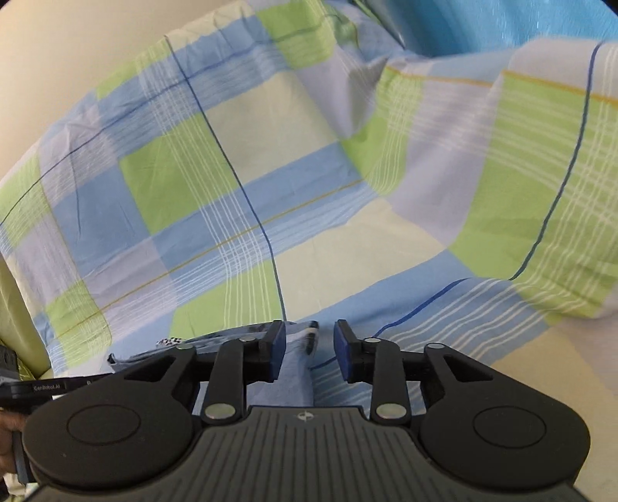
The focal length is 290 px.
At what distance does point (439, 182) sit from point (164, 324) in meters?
0.405

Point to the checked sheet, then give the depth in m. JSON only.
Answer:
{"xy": [270, 174], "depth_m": 0.420}

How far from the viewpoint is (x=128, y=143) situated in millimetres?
388

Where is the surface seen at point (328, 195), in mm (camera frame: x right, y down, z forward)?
(29, -100, 414)

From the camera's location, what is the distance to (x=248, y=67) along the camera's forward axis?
374 millimetres

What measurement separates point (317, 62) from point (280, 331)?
421 mm

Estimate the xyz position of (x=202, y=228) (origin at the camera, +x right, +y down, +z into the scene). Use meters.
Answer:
(-0.170, -0.057, 0.438)

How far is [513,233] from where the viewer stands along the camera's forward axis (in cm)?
16.6

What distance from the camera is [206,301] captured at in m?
0.384

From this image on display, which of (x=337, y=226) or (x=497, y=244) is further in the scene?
(x=337, y=226)

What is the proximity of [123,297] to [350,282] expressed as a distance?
0.409 metres

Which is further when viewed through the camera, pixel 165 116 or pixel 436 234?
pixel 165 116

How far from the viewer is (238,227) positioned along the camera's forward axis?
0.437m

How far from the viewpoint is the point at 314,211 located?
41.6 cm

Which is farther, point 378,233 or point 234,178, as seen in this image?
point 234,178

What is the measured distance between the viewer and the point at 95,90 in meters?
0.371

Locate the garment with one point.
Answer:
[294,371]

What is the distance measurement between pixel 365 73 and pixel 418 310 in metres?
0.342

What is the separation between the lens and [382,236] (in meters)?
0.301
